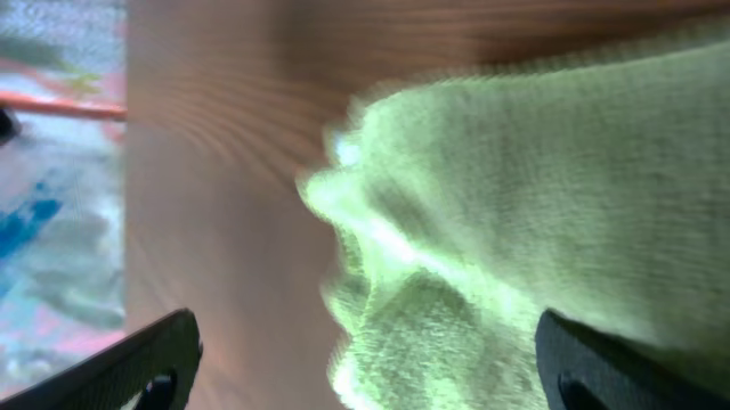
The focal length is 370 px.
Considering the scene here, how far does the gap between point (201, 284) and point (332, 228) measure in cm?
23.5

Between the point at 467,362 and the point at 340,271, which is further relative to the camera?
the point at 340,271

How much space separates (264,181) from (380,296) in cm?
14.8

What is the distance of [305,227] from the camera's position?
8.74 inches

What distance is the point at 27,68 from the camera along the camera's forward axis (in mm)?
731

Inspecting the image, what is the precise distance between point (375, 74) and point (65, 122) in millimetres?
916

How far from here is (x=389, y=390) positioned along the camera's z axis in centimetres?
12.9

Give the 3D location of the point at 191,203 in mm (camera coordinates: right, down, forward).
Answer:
(-179, 0, 387)

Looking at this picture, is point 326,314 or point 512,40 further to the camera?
point 326,314

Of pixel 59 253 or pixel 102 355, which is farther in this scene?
pixel 59 253

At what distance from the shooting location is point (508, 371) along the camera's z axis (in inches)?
4.44

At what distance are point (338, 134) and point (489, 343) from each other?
0.405ft

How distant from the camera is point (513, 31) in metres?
0.122

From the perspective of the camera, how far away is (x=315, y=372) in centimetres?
22.0

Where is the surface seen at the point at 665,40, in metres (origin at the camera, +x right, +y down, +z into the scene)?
(0.077, -0.041, 0.093)

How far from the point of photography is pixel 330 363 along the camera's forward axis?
209 millimetres

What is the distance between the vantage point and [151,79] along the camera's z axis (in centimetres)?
50.0

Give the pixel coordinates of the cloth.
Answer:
[525,216]
